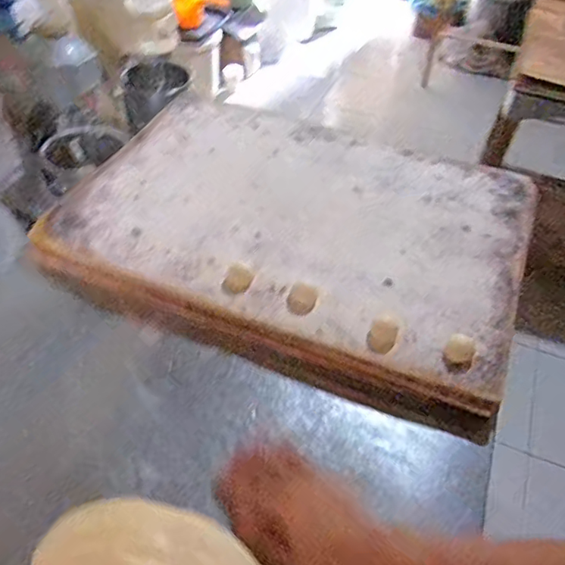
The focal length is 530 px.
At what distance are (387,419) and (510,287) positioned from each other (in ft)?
0.774

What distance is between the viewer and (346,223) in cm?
70.7

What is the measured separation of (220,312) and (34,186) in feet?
5.057

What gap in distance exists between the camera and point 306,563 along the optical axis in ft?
1.505

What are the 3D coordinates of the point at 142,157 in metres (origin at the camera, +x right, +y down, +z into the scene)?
(-0.213, -0.191, 0.811)

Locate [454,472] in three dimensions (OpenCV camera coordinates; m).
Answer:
(0.168, 0.187, 0.522)

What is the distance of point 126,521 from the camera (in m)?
0.464

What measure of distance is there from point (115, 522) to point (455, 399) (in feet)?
1.146

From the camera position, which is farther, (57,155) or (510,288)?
(57,155)

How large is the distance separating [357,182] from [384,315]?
25.0 centimetres

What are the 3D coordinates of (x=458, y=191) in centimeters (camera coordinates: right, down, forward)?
(25.1, -13.0, 76.0)

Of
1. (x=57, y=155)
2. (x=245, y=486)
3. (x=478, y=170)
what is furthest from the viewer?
(x=57, y=155)

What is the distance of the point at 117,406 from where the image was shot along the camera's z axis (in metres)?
0.568

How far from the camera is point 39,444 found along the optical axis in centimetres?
55.0

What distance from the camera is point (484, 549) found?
1.465ft

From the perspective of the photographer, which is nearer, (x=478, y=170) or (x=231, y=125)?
(x=478, y=170)

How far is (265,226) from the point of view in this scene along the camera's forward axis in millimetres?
708

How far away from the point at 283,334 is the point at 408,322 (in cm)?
14.4

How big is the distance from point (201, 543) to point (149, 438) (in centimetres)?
12.5

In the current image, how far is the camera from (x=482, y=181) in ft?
2.605

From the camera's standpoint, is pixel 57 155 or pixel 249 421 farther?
pixel 57 155

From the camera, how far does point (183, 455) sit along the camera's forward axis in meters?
0.530

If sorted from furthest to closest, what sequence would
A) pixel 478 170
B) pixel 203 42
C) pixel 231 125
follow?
1. pixel 203 42
2. pixel 231 125
3. pixel 478 170
